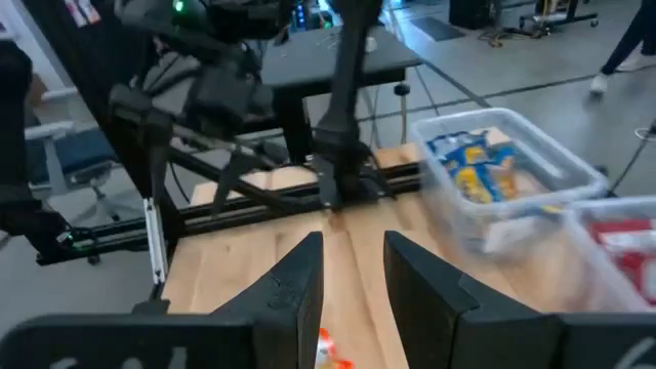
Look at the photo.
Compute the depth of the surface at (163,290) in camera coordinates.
The depth is 56.8 centimetres.
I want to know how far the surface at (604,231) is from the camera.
I'd say 37.8 centimetres.
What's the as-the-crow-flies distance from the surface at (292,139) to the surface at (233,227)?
Roughly 36.4 centimetres in a straight line.
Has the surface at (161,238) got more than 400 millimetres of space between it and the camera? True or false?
True
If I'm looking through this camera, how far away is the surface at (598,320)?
It's about 3.5 centimetres away.
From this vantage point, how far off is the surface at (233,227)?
Roughly 67.5 centimetres from the viewpoint.
